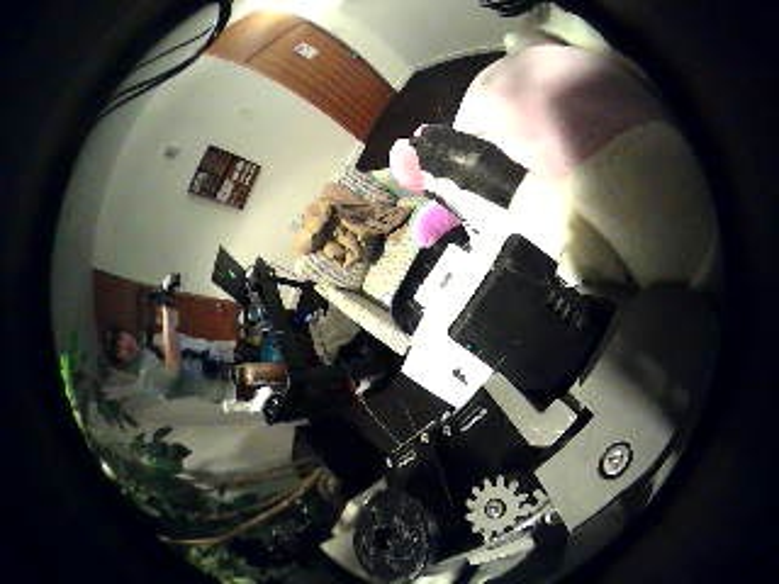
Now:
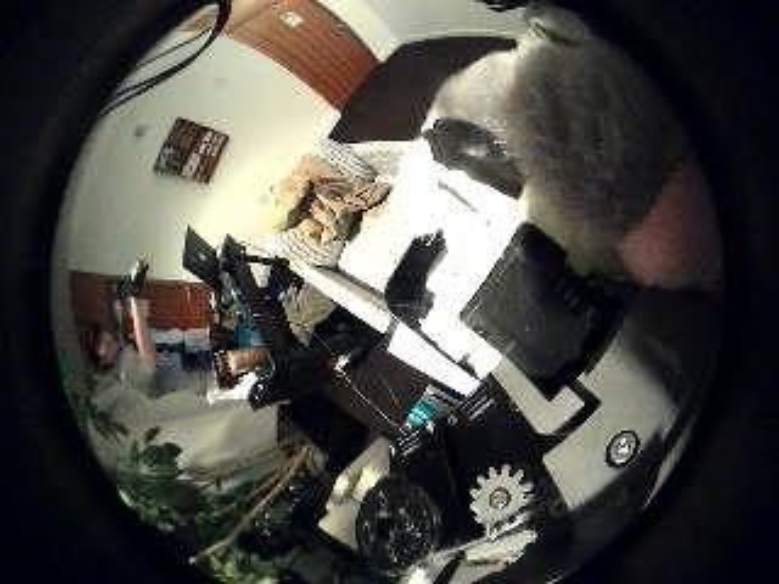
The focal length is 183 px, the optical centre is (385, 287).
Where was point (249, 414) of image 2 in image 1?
[266, 431]
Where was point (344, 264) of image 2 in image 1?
[368, 286]
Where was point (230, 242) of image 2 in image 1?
[260, 263]
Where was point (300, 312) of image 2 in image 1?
[325, 334]
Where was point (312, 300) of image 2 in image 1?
[337, 322]
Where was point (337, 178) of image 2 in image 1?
[359, 204]
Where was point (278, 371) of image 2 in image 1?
[293, 386]
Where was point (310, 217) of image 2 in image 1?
[334, 241]
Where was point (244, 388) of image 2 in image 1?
[259, 400]
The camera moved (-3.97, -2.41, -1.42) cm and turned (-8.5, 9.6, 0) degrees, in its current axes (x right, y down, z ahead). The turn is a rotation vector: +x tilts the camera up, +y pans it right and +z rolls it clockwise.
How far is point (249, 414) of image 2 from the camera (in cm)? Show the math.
Same point in image 1: (266, 431)
Lens distortion: too large to triangulate
Depth ≈ 139.0 cm
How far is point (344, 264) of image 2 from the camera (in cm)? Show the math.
Same point in image 1: (368, 286)
Lens distortion: small
Corrected for the turn = (368, 286) rotated by (8.5, -9.6, 0) degrees = (336, 258)
Disparity in x = 336 - 344 = -8 px, too small to triangulate
Depth ≈ 101.5 cm
